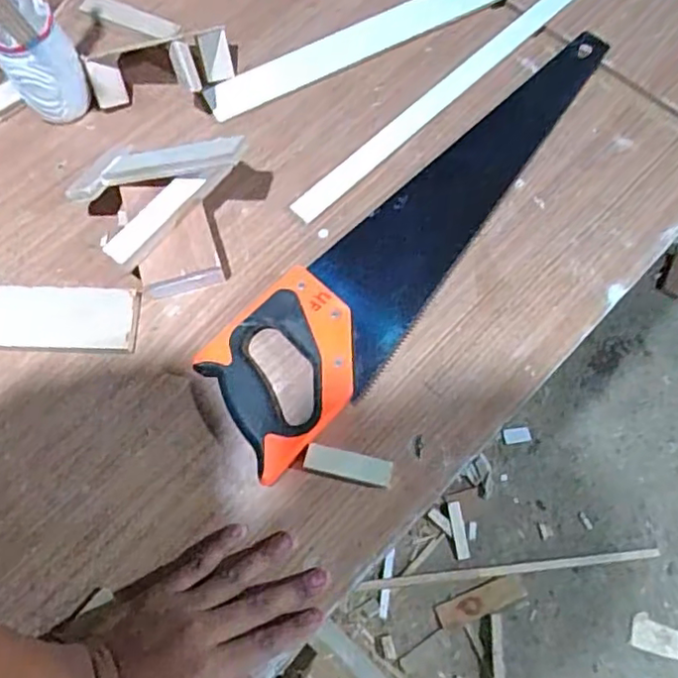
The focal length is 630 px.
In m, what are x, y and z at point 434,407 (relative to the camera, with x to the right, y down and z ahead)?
(0.076, 0.055, 0.501)

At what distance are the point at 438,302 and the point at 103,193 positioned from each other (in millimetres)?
308

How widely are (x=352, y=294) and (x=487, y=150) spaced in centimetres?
19.4

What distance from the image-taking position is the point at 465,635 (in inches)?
43.25

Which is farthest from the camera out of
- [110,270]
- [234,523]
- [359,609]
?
[359,609]

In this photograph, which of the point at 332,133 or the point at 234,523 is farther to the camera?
the point at 332,133

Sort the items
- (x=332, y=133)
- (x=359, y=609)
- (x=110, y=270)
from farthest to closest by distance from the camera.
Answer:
1. (x=359, y=609)
2. (x=332, y=133)
3. (x=110, y=270)

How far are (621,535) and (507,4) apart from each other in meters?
0.928

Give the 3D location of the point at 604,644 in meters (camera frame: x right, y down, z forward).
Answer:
(0.459, 0.530, 1.090)

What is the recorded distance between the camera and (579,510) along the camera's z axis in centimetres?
117.5

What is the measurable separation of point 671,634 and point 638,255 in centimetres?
86.1

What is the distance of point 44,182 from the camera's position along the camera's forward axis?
58.9 cm

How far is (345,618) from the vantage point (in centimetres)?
110.8

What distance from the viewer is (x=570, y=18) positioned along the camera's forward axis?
64.8cm

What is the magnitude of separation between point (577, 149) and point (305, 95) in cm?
26.5

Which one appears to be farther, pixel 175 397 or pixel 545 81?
pixel 545 81

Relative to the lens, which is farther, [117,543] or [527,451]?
[527,451]

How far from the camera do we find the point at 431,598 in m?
1.123

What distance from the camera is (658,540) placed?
1144mm

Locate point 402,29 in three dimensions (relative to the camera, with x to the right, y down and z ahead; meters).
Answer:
(0.065, -0.313, 0.637)

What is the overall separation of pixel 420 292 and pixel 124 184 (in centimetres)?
27.1

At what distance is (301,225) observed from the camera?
563 mm

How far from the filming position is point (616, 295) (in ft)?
1.744
